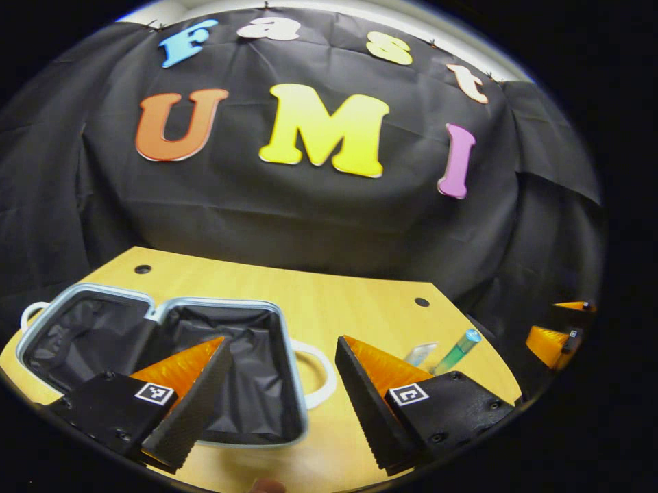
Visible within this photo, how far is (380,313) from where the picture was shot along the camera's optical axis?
0.515 meters

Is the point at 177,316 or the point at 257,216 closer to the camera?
the point at 177,316

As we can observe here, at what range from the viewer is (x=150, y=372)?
62mm

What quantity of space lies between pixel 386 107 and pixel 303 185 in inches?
15.37

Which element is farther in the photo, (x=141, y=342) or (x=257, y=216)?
(x=257, y=216)

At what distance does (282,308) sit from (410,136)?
663 millimetres

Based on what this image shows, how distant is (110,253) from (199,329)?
0.647m

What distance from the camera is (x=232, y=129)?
0.486 m

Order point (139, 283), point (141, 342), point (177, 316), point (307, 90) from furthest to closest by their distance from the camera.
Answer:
point (307, 90) > point (139, 283) > point (177, 316) > point (141, 342)

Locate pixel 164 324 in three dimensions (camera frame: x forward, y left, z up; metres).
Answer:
(0.254, 0.255, -0.142)

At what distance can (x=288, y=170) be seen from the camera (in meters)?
0.552

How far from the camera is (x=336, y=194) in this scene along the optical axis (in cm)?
59.3

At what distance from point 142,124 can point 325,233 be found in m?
0.740

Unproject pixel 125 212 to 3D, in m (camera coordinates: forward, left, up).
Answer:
(0.490, 0.667, 0.140)

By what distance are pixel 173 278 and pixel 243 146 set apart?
0.447 meters

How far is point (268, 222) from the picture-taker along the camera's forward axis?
1.958ft

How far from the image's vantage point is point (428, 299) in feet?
2.082

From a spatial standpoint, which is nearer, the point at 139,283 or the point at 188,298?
the point at 188,298

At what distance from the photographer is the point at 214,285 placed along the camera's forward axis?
47.4 cm

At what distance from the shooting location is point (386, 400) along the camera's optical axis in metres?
0.065

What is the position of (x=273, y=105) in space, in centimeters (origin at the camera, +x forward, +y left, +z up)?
(48.2, 13.3, 45.1)

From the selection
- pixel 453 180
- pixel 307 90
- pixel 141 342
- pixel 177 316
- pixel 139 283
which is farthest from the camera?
pixel 453 180

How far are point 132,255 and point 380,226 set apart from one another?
790 mm
